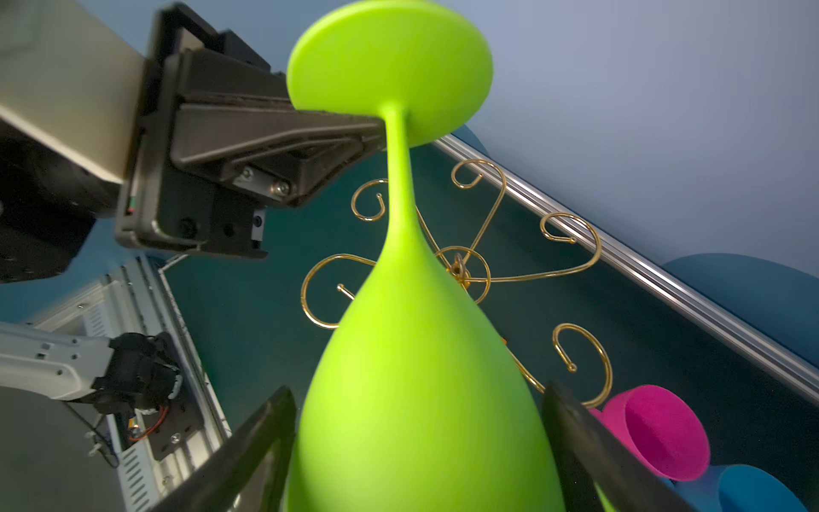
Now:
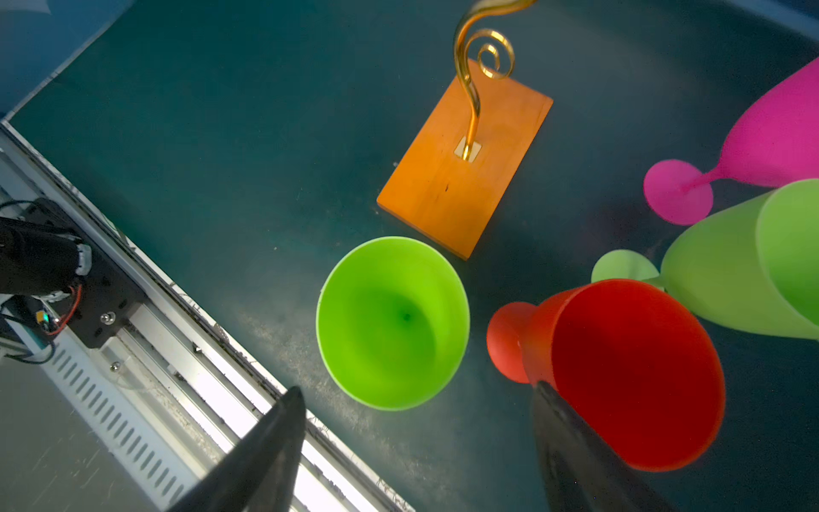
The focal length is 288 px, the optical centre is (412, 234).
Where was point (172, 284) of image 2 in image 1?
[222, 419]
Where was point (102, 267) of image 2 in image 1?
[184, 396]
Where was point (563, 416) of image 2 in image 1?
on the gripper
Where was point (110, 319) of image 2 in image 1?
[176, 439]
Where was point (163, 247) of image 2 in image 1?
[226, 387]
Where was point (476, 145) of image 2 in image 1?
hidden
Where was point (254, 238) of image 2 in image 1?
hidden
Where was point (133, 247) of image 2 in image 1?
[207, 382]
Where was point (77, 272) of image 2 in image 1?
[169, 396]
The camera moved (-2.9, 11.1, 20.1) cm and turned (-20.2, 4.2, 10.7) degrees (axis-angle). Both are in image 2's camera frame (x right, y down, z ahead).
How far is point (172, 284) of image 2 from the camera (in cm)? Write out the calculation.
Same point in image 1: (222, 419)
Lens distortion: small, but non-square pixels can throw off triangulation
Depth: about 33.7 cm
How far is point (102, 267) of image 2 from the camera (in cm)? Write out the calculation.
Same point in image 1: (184, 396)
Lens distortion: small, but non-square pixels can throw off triangulation
Depth: about 33.5 cm
